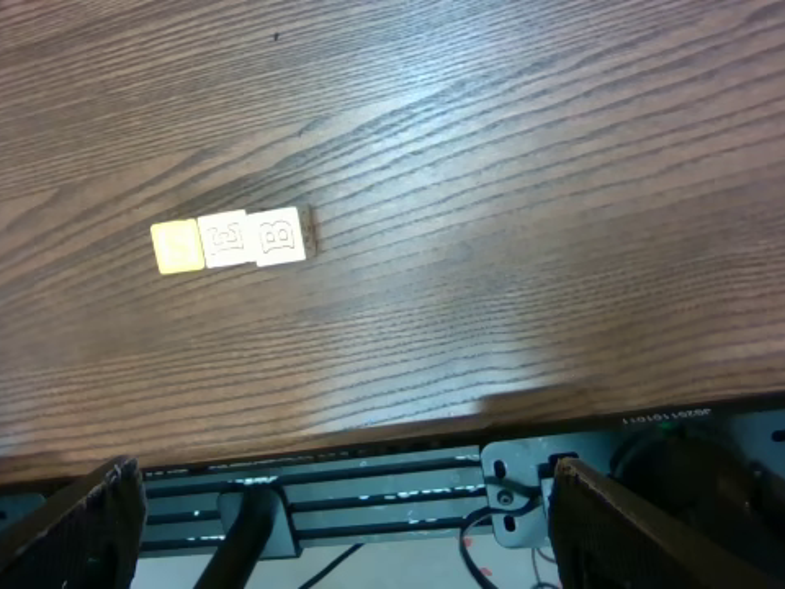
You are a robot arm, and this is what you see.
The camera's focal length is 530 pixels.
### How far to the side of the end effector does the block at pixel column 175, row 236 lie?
10.0 cm to the left

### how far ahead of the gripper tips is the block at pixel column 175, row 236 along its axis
22.4 cm

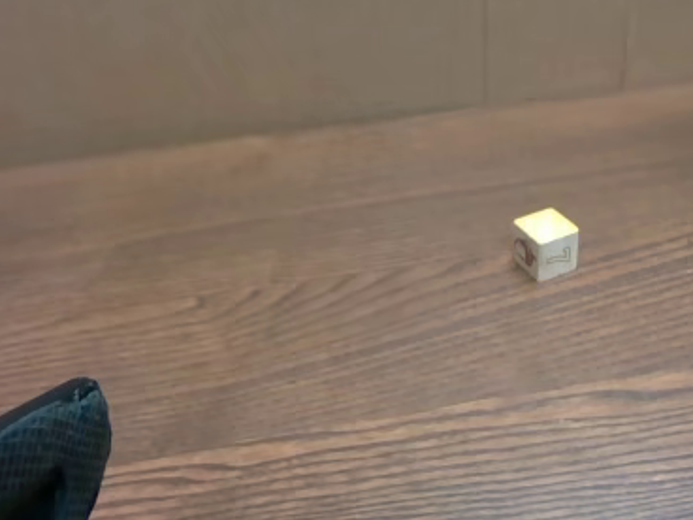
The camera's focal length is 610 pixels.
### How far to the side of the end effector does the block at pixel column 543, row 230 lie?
7.7 cm to the right

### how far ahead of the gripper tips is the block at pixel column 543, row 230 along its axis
25.9 cm

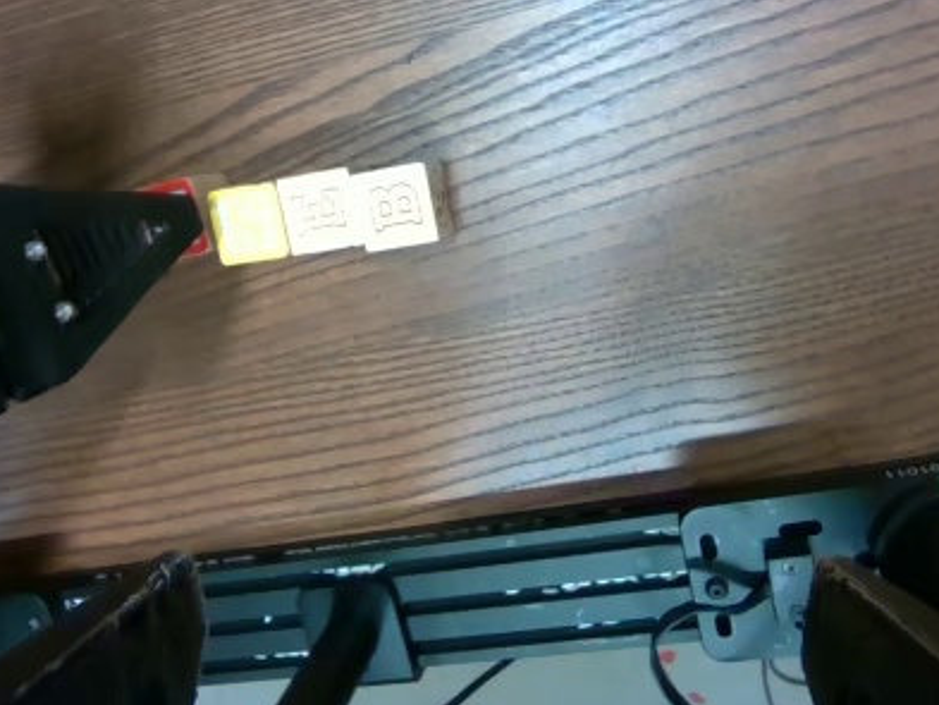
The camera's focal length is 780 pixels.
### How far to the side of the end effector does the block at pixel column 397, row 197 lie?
4.0 cm to the left

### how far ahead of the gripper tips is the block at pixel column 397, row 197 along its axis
21.2 cm

